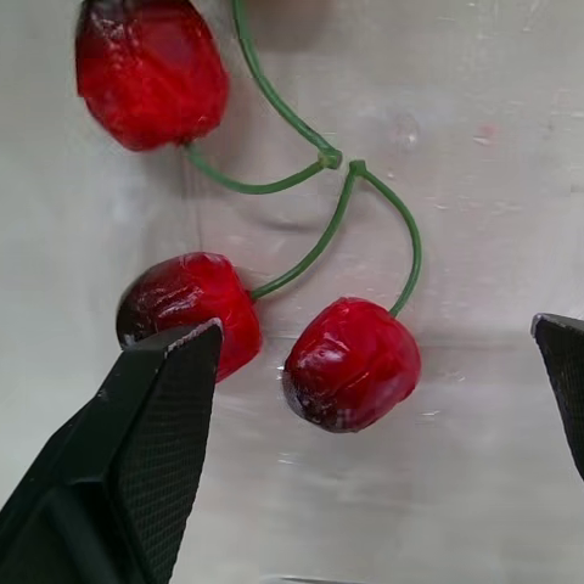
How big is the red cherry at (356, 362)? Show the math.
Physical size ≈ 2.9 cm
Opposite edges: (303, 416), (397, 321)
Apparent size = √((397 - 303)² + (416 - 321)²) = 134 px
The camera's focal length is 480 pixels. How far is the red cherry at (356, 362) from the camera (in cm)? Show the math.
Depth = focal length · physical size / apparent size = 480 · 2.9 / 134 = 10.4 cm
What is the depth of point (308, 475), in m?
0.131
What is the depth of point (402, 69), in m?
0.104
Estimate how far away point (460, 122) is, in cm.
10.7
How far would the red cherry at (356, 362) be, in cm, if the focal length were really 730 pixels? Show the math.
Depth = focal length · physical size / apparent size = 730 · 2.9 / 134 = 15.8 cm
